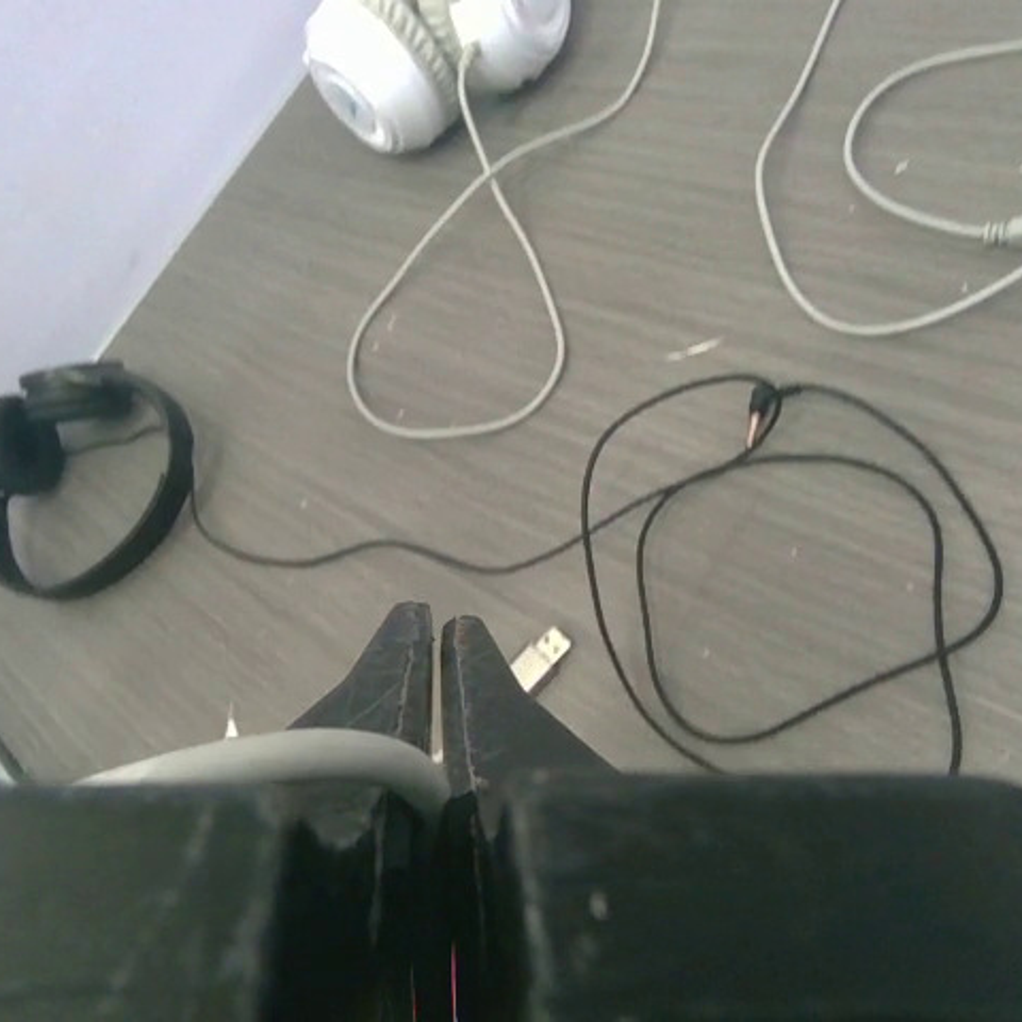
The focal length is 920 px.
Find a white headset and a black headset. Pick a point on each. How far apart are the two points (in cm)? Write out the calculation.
White headset: at (392, 47), depth ≈ 51.8 cm
Black headset: at (9, 446), depth ≈ 59.5 cm
Offset across the image ≈ 33.5 cm
Depth offset = 59.5 - 51.8 = 7.7 cm
Straight-line distance = sqrt(offset across the image^2 + depth offset^2) = sqrt(33.5^2 + 7.7^2) = 34.4 cm
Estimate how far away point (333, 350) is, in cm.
55.4
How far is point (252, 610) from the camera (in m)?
0.49
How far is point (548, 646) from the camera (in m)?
0.40
